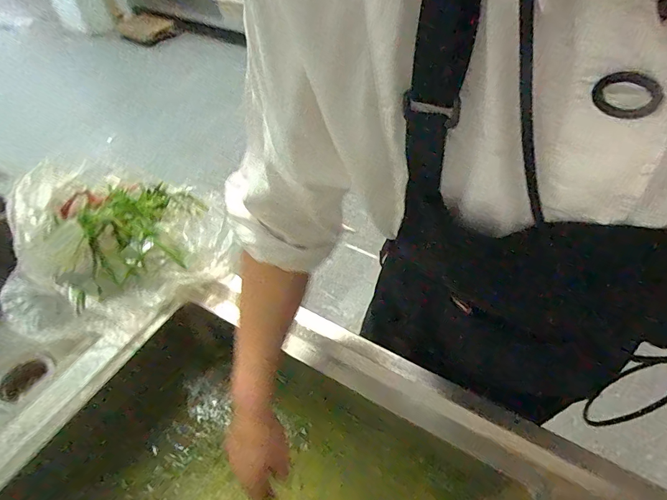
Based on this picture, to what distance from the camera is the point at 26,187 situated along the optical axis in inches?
27.57

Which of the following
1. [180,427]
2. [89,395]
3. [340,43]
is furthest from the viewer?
[180,427]

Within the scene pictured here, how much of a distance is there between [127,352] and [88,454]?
0.128 meters

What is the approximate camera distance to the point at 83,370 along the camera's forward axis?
0.531 m

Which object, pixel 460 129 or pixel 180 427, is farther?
pixel 180 427

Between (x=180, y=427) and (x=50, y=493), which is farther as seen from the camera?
(x=180, y=427)

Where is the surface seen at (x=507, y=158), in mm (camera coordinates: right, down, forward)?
(92, -48, 203)

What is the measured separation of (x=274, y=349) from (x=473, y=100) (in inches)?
14.62

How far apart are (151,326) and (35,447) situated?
0.184 m

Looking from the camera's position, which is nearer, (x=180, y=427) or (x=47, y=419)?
(x=47, y=419)

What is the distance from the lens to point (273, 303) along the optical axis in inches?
18.74

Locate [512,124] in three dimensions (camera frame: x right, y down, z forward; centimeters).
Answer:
(8.8, -6.2, 19.0)

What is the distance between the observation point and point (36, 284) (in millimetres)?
589

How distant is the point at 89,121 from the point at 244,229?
1040mm

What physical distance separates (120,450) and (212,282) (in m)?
0.253

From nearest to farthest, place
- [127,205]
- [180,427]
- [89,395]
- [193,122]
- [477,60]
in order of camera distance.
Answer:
[477,60] < [89,395] < [180,427] < [127,205] < [193,122]

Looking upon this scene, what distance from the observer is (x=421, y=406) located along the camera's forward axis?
52.8 centimetres

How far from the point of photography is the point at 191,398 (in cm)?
60.5

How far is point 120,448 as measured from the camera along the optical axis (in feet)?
1.737

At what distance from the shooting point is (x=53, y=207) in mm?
709

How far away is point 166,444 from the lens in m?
0.565

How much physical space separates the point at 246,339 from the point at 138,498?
26.8 cm

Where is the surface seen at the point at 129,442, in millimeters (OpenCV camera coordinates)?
(-276, 261, 538)
